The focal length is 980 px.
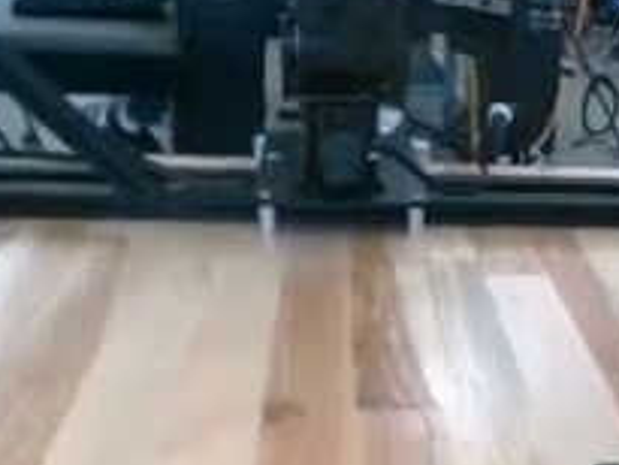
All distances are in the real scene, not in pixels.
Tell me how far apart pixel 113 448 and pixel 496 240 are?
36.1 cm

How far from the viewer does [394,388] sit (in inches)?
19.73

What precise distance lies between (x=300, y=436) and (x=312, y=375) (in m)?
0.063

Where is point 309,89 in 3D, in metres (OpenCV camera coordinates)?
(0.004, -0.101, 0.732)

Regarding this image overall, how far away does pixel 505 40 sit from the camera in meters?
0.594

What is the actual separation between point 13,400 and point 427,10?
29.8cm

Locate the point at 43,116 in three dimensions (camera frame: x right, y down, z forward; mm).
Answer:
(-175, -77, 748)

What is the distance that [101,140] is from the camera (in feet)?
2.479

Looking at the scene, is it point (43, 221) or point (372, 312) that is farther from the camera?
point (43, 221)

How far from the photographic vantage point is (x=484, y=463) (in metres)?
0.430

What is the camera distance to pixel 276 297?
0.619m

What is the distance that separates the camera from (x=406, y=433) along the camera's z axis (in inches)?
18.00

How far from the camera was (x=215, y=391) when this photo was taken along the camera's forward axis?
504 millimetres

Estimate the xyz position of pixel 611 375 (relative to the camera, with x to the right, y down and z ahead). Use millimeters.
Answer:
(162, 77, 508)

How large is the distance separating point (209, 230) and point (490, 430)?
332 millimetres

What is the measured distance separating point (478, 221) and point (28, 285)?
320 millimetres

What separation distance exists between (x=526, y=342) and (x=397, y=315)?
0.083 metres

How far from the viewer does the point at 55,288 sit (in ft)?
2.096

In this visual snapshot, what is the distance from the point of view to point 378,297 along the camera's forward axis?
0.617 m
